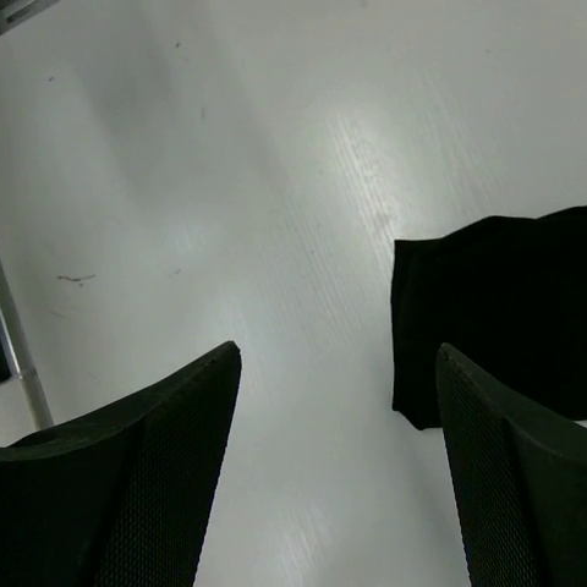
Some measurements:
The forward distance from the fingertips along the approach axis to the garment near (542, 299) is 6 inches.
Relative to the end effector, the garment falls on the right.
